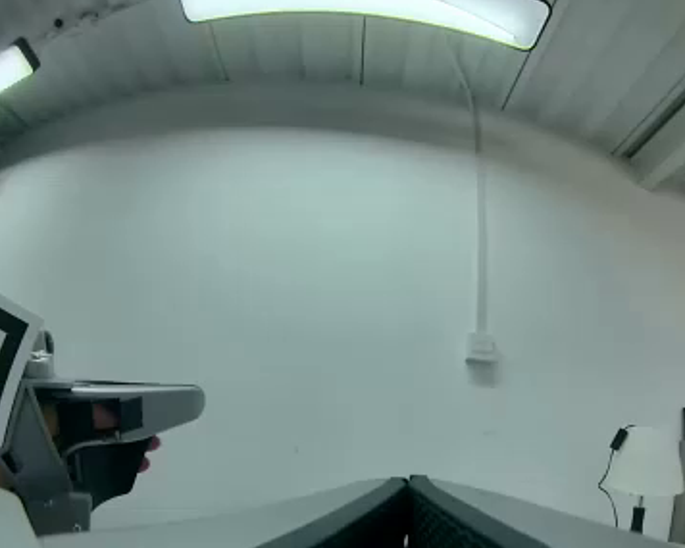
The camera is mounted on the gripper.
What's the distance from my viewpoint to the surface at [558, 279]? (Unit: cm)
90.6

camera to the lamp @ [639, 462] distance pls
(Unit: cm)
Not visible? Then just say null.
35.9

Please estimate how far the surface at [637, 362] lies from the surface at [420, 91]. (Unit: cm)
161.5

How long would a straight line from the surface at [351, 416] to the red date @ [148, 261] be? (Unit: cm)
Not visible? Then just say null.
null

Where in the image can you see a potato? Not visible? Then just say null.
null

